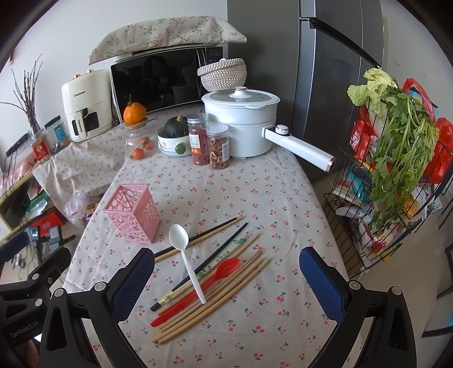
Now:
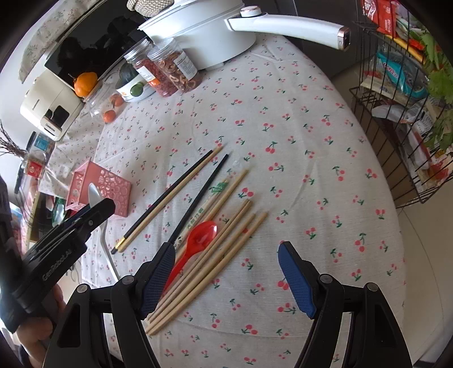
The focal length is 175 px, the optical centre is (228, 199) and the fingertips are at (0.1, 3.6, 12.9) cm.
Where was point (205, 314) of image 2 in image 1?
[223, 321]
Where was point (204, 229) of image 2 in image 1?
[230, 262]
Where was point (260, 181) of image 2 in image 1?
[266, 241]
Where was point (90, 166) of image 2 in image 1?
[147, 191]
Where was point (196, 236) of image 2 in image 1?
[223, 267]
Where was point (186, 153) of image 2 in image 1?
[215, 214]
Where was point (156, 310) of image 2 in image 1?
[172, 320]
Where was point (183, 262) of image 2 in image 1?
[211, 282]
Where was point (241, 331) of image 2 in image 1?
[252, 331]
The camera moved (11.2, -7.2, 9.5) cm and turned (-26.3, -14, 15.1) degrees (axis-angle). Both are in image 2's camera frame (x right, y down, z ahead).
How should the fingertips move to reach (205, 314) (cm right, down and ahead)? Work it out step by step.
Match in image 1: (223, 321)
Lens distortion: large, but it mostly cancels out here
Corrected for the turn = (223, 321) rotated by (26.3, 14, -15.1) degrees = (282, 221)
Disparity in y = 221 - 314 = -93 px
Pixels from centre = 221 - 199 = 22 px
Depth = (focal length * move down - pixels from centre * move ahead) / disparity = (175 * (-7.2) - 22 * 9.5) / (-93) = (-1260 - 209) / (-93) = -1469 / (-93) = 15.8 cm
Right of the camera: about -2.4 cm
Down from the camera: about 12.4 cm
From the fingertips = (right, down, depth) - fingertips = (-2.4, 12.4, 15.8) - (0.1, 3.6, 12.9) = (-2.5, 8.8, 2.9) cm
Between the fingers? no
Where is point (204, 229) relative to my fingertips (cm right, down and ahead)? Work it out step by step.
Match in image 1: (230, 262)
Lens distortion: small
Corrected for the turn = (230, 262) rotated by (26.3, 14, -15.1) degrees = (279, 172)
Disparity in x = 279 - 204 = 75 px
Pixels from centre = 279 - 228 = 51 px
Depth = (focal length * move right - pixels from centre * move ahead) / disparity = (175 * 11.2 - 51 * 9.5) / 75 = (1960 - 484.5) / 75 = 1475.5 / 75 = 19.7 cm
Right of the camera = (x - centre x) * depth / focal length = (204 - 228) * 19.7 / 175 = -2.7 cm
Down from the camera = (y - centre y) * depth / focal length = (229 - 199) * 19.7 / 175 = 3.4 cm
From the fingertips = (right, down, depth) - fingertips = (-2.7, 3.4, 19.7) - (0.1, 3.6, 12.9) = (-2.8, -0.2, 6.8) cm
Between the fingers? no
